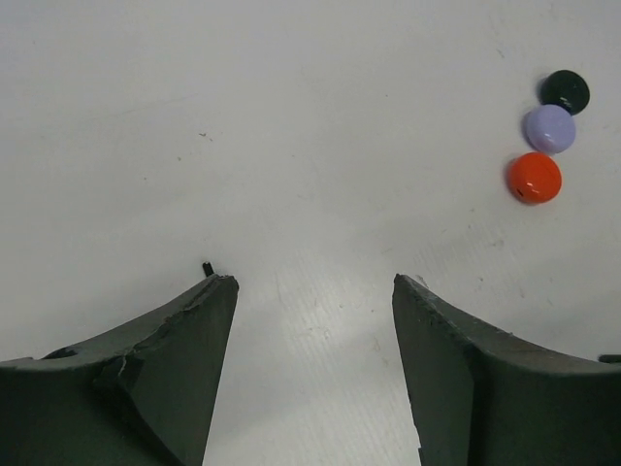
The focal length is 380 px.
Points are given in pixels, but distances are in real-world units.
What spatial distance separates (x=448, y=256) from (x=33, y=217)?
1.055 feet

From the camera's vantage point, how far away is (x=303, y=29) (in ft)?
1.141

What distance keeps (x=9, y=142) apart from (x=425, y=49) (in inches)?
14.42

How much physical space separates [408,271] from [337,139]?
0.420 ft

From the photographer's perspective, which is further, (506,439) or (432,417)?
(432,417)

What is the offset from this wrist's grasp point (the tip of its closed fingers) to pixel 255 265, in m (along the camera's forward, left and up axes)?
(0.141, 0.042, -0.004)

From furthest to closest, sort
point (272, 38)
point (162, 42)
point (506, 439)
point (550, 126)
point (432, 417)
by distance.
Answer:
point (550, 126), point (272, 38), point (162, 42), point (432, 417), point (506, 439)

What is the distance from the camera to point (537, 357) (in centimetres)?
7.0

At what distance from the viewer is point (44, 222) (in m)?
0.263

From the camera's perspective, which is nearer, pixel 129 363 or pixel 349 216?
pixel 129 363

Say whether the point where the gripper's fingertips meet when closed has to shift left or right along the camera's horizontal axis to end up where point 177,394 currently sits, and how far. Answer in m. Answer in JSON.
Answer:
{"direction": "left", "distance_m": 0.033}

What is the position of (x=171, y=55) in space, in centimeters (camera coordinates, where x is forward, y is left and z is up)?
(31.3, 11.6, 15.0)

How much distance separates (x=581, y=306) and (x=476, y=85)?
0.234 m

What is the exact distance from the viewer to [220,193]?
29.7 centimetres

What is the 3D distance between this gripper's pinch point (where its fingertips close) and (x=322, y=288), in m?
0.151

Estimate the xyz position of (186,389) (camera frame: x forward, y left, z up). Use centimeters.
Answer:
(10.0, 3.3, -4.0)

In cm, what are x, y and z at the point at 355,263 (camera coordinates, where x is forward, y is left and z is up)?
(30.9, -3.6, -2.2)

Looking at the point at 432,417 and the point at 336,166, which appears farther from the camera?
the point at 336,166

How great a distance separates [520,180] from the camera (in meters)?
0.348

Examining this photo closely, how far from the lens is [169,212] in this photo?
28.5cm

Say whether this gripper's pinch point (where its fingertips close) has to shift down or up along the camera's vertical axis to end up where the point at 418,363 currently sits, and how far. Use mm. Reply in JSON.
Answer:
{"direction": "down", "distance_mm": 19}

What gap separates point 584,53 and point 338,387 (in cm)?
45.4

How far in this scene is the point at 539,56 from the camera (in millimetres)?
409

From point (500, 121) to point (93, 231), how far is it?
377 mm

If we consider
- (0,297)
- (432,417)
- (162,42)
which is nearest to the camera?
(432,417)

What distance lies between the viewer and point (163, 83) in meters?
0.306

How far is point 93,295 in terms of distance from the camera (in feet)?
0.855
